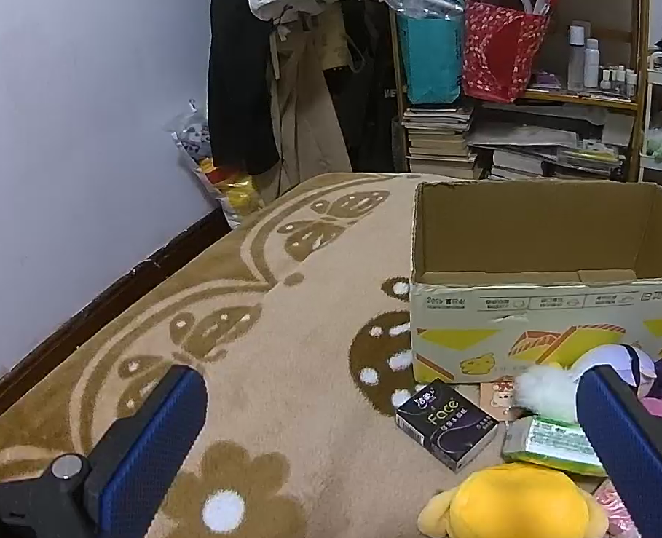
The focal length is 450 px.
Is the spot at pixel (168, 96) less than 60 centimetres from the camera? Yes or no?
no
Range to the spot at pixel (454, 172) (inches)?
49.4 inches from the camera.
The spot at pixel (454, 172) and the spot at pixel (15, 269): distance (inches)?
It comes to 49.5 inches.
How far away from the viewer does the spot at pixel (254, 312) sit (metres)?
Around 0.474 metres.
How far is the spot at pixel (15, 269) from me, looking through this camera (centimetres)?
Roughly 95.7 centimetres.
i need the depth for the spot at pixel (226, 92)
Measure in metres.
Maybe 1.138 metres.
